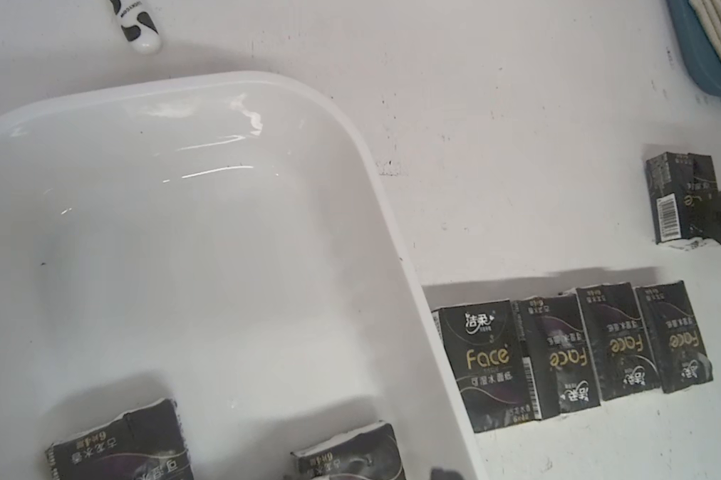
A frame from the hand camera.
**In a left-to-right mirrored copy of this picture, which half holds the black-and-white handle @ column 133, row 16: right or left?**
right

**If the gripper must move toward the black-and-white handle, should it shift left or right in the camera image?**
left

